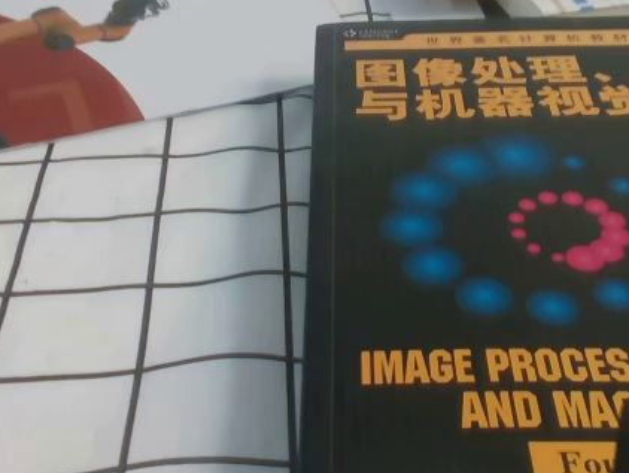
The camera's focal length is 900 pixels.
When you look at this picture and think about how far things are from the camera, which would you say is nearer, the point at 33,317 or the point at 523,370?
the point at 523,370
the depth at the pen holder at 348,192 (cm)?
pen holder not visible
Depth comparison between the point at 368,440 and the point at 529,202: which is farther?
the point at 529,202
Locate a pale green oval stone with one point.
not in view
